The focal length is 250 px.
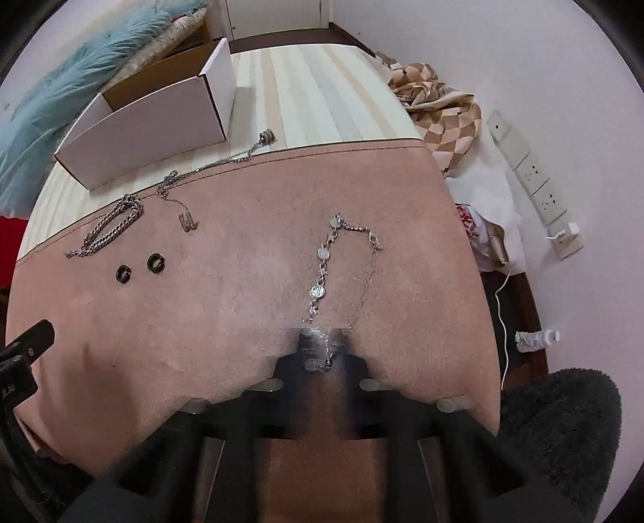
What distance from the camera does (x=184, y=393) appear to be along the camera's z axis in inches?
4.59

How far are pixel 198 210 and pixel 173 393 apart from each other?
0.124 metres

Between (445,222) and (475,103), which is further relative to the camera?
(475,103)

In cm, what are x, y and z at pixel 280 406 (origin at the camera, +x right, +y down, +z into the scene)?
(-1.5, 4.9, 8.1)

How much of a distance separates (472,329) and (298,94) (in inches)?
10.41

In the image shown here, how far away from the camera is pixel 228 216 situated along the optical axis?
157 millimetres

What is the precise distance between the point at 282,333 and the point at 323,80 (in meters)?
0.274

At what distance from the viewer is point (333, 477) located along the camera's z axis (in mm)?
101

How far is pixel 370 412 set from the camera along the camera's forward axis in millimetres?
78

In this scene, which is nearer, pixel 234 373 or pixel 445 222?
pixel 234 373

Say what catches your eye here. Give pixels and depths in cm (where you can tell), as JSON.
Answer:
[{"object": "white box", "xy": [141, 133], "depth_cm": 14.4}, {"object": "heavy curb chain", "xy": [113, 227]}, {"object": "pink mat", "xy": [242, 314], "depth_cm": 13.4}]

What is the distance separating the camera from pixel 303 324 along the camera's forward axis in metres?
0.133

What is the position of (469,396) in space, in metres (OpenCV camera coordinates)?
(0.090, 0.074, 0.116)

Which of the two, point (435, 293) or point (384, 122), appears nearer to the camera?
point (435, 293)

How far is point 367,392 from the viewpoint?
0.282ft

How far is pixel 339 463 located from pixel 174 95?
0.264m

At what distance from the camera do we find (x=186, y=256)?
0.146 metres

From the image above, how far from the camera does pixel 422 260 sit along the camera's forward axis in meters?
0.146
